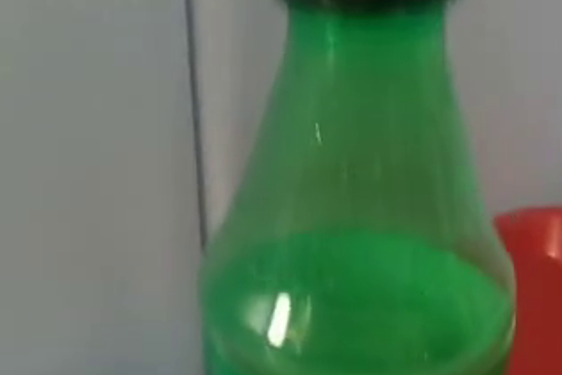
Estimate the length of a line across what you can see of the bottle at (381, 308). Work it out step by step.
Physical size: about 6.0 cm
Edge pixels: (202, 308), (512, 308)
Size in pixels = 512 - 202 = 310 px
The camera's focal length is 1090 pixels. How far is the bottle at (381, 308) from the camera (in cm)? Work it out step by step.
Distance from the camera = focal length * physical size / size in pixels = 1090 * 6.0 / 310 = 21.1 cm
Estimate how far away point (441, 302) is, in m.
0.20
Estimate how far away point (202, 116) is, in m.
0.41
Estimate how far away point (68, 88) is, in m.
0.38
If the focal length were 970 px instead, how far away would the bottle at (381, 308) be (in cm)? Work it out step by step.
Distance from the camera = focal length * physical size / size in pixels = 970 * 6.0 / 310 = 18.8 cm
